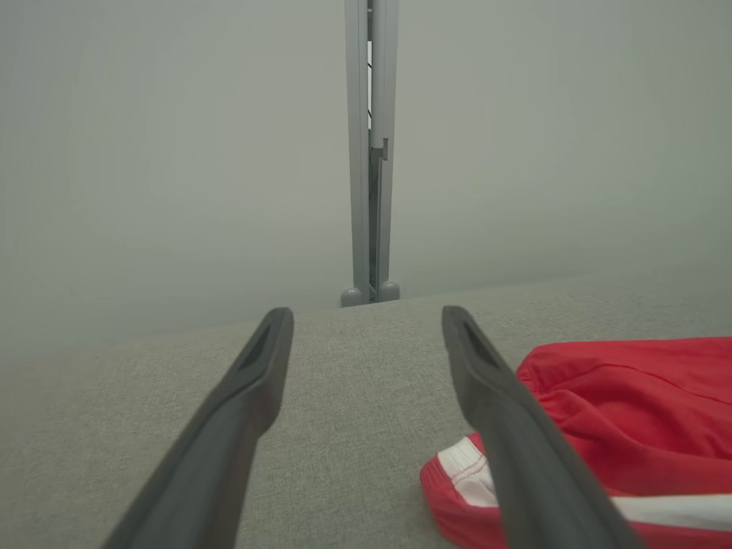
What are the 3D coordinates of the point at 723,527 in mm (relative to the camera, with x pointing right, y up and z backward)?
(141, -101, -141)

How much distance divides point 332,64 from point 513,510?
0.571 metres

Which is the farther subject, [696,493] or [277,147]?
[277,147]

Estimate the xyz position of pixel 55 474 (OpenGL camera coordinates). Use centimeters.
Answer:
(-19.1, -12.3, -22.8)

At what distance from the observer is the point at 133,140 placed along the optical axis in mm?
510

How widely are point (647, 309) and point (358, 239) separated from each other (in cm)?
42.4

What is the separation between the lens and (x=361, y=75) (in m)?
0.537

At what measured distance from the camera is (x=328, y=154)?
57.7 cm

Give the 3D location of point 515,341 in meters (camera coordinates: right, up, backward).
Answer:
(0.132, -0.060, -0.335)

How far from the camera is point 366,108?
563 millimetres

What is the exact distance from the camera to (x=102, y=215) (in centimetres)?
54.6

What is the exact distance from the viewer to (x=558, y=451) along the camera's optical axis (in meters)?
0.061

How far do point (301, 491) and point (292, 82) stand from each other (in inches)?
19.67

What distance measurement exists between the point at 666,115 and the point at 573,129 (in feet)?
0.630

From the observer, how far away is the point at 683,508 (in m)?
0.146

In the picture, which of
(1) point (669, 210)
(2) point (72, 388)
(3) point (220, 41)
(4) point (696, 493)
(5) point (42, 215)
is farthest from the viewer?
(1) point (669, 210)

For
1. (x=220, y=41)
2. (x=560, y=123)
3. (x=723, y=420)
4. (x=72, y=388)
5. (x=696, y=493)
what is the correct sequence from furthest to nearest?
(x=560, y=123)
(x=220, y=41)
(x=72, y=388)
(x=723, y=420)
(x=696, y=493)

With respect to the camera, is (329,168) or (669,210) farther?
(669,210)

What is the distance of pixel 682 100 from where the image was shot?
650mm

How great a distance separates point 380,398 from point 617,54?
68.5 centimetres

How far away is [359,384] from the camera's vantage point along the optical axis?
0.290 meters

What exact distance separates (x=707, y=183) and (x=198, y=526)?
1034 millimetres

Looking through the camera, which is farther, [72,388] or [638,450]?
[72,388]
